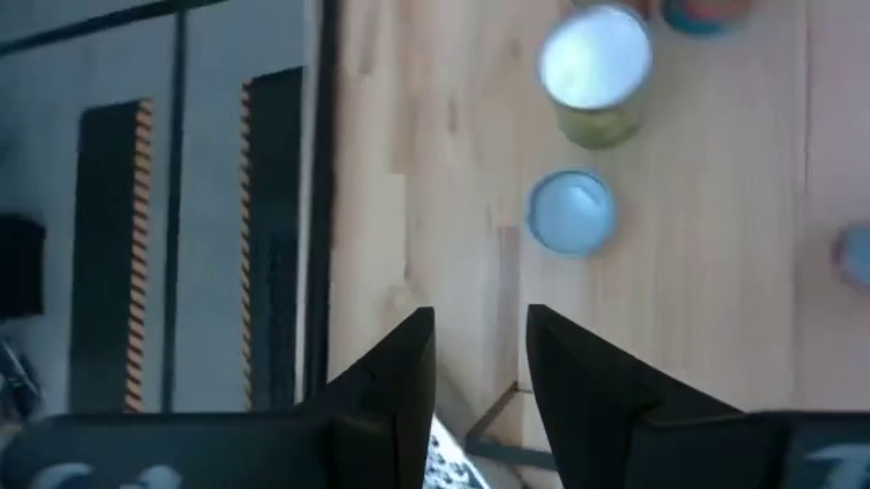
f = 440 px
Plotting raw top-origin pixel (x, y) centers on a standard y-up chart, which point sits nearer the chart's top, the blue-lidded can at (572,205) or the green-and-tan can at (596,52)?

The blue-lidded can

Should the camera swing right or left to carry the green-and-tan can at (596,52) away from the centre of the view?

Left

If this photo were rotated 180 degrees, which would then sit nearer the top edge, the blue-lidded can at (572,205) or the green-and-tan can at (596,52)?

The blue-lidded can

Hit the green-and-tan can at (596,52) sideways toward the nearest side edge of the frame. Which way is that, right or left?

Right

